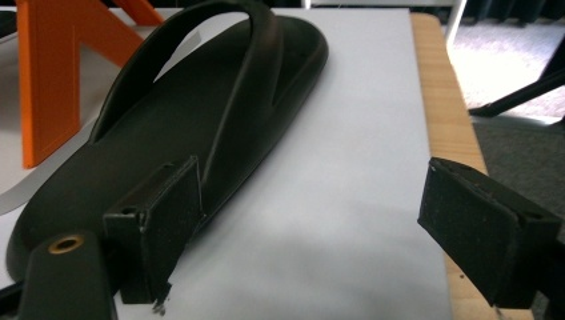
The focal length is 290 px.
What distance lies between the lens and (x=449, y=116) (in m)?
0.226

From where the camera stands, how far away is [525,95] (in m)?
0.999

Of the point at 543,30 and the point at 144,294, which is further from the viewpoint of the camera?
the point at 543,30

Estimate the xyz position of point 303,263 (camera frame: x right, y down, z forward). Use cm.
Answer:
(1.0, 4.7, 13.1)

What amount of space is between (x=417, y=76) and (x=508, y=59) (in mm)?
1655

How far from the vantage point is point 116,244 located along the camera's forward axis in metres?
0.064

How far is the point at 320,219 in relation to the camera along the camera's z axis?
0.485 ft

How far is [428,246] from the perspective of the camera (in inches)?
5.27

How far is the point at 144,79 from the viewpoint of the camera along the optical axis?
0.190 metres

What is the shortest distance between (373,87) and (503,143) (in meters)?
1.093

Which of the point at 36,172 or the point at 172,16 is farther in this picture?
the point at 172,16

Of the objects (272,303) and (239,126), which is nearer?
(272,303)

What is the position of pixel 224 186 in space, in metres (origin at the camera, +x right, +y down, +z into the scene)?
(-0.028, 0.013, 0.143)

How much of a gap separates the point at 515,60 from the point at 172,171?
74.23 inches

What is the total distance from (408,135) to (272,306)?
13.6 centimetres

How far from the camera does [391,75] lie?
24.5cm

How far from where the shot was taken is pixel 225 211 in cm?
15.5

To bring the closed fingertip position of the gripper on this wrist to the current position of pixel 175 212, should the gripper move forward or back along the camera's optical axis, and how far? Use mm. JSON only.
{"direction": "back", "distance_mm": 33}

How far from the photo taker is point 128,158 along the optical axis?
0.511 feet

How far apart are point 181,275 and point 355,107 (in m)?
0.159

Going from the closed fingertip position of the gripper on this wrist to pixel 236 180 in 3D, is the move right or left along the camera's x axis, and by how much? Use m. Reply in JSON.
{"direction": "left", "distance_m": 0.032}

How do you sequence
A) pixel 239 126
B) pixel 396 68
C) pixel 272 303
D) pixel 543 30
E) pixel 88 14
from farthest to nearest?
pixel 543 30
pixel 396 68
pixel 88 14
pixel 239 126
pixel 272 303

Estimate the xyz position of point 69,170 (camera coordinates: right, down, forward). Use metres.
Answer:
(-0.109, 0.005, 0.148)

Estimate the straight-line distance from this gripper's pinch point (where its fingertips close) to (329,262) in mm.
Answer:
46

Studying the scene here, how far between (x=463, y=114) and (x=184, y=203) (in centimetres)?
22.9

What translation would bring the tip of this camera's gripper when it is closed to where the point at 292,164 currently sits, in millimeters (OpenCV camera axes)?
(-2, -4, 64)

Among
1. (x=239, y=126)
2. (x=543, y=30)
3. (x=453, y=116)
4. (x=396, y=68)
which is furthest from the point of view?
(x=543, y=30)
